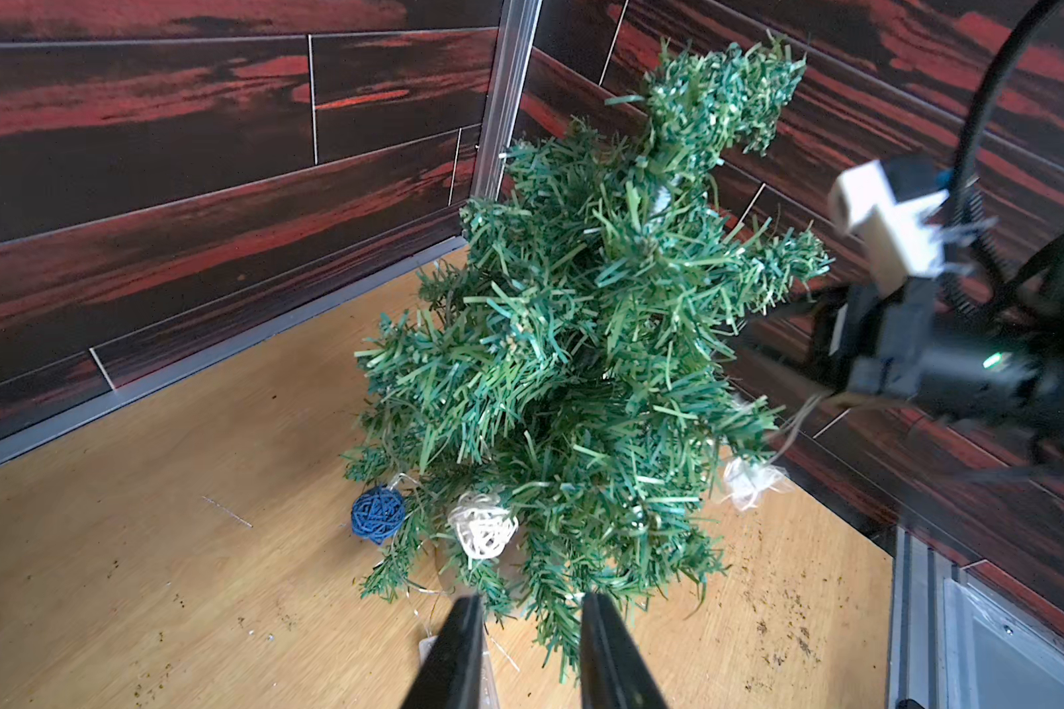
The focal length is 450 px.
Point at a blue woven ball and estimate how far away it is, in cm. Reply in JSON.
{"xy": [379, 507], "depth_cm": 25.7}
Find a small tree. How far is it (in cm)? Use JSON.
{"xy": [551, 391], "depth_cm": 20.1}
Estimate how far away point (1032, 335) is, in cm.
23.1
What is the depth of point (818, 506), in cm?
56.5
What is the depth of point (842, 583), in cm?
50.1
